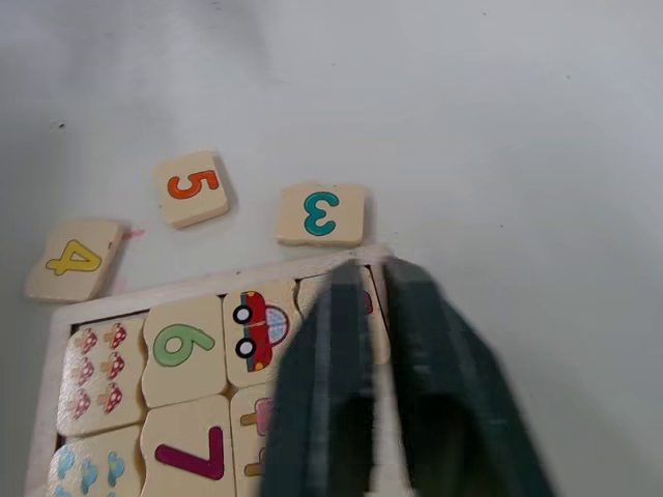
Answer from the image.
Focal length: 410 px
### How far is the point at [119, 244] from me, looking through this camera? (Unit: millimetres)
164 mm, roughly.

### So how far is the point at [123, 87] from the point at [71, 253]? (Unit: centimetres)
Just about 10.2 cm.

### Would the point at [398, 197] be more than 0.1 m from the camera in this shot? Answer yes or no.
yes

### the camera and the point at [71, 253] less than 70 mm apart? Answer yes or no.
no

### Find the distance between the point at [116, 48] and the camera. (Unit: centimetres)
Somewhere near 23.0 cm.

